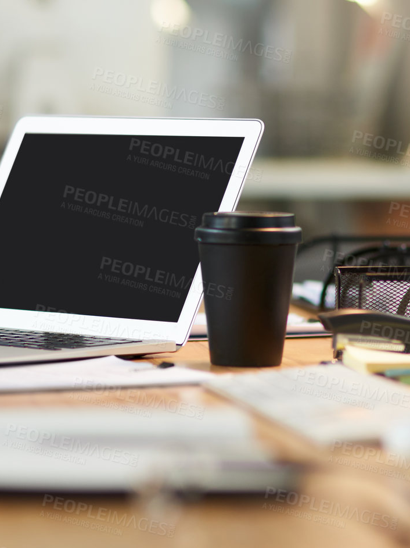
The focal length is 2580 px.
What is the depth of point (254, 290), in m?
1.935
